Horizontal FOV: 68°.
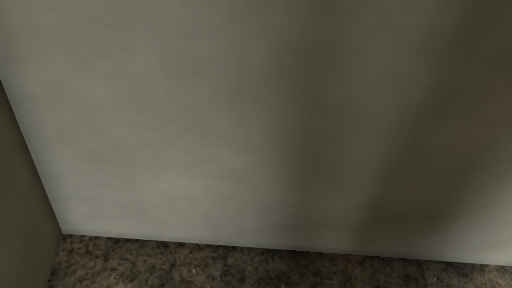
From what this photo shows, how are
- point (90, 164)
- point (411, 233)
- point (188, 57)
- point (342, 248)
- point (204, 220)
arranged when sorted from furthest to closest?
point (342, 248) > point (411, 233) > point (204, 220) > point (90, 164) > point (188, 57)

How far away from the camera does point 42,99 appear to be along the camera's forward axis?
547 millimetres

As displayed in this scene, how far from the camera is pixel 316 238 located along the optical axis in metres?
0.949

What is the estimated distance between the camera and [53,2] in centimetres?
42.7

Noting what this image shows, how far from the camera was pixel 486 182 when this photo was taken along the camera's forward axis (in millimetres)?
752

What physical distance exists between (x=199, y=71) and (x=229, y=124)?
0.379 ft

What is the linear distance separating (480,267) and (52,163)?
115.2 cm

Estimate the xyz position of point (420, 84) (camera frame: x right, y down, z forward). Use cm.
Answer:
(23.3, -8.4, 53.8)

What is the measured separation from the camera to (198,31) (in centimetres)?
46.1

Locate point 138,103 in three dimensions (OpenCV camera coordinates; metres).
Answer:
(-0.173, -0.060, 0.557)

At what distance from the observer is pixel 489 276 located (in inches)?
43.06

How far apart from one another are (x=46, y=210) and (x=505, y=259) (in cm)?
120.2

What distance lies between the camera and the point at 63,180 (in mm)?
718

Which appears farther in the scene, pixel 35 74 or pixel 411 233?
pixel 411 233

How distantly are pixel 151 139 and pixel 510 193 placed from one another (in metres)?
0.729

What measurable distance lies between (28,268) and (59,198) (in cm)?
13.9

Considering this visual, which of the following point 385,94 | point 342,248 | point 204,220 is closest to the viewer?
point 385,94

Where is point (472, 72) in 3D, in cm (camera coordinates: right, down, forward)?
(29.8, -9.8, 52.2)

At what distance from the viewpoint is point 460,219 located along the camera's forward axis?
34.64 inches

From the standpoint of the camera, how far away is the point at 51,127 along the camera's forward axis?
1.956 ft

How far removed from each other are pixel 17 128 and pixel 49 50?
179 millimetres

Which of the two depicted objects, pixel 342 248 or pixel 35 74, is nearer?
pixel 35 74

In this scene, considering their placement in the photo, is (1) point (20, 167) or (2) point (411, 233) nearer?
(1) point (20, 167)
